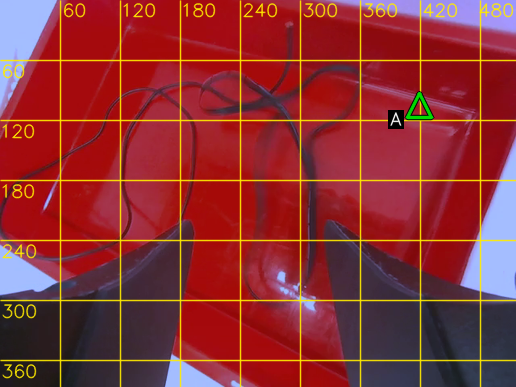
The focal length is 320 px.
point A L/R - Right.
